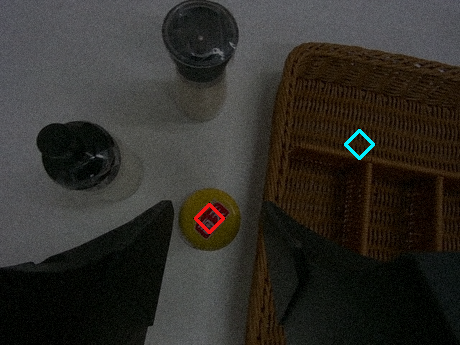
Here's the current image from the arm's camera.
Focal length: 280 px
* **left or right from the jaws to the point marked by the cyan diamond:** right
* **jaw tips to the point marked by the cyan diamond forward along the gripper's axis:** 17.7 cm
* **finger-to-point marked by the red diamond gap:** 0.7 cm
